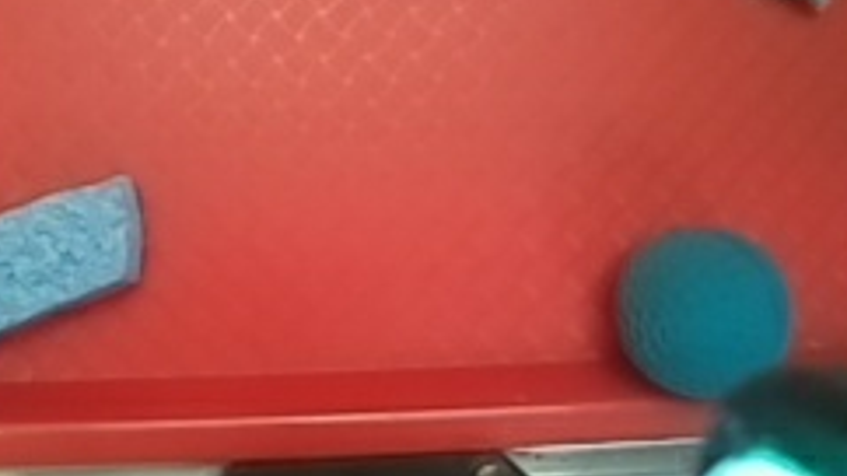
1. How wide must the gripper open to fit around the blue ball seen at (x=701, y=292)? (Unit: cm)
roughly 4.1 centimetres
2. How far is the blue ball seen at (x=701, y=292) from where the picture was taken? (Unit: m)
roughly 0.274 metres
